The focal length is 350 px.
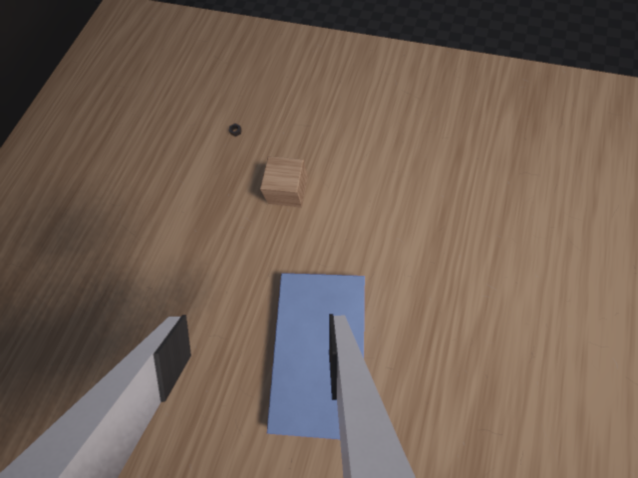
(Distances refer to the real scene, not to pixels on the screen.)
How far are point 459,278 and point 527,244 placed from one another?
0.248 feet

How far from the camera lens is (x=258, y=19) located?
1.533 feet

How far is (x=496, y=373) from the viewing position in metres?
0.299

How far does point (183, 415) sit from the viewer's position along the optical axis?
310 millimetres

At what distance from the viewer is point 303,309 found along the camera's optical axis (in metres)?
0.310

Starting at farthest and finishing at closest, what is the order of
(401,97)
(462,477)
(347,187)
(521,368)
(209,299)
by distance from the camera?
(401,97), (347,187), (209,299), (521,368), (462,477)

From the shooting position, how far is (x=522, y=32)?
57.99 inches

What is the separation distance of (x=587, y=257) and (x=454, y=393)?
181mm

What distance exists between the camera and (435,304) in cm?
32.3

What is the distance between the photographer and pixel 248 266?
1.154 ft

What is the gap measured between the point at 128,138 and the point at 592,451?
553 millimetres

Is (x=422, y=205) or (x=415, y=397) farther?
(x=422, y=205)

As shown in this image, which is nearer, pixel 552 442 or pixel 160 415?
pixel 552 442

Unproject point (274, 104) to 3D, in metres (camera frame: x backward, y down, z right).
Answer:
(-0.417, -0.163, -0.053)

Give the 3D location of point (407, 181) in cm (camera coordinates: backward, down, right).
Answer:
(-36.7, -6.1, 9.4)

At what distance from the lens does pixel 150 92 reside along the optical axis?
0.442 metres

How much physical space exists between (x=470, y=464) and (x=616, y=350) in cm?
16.0
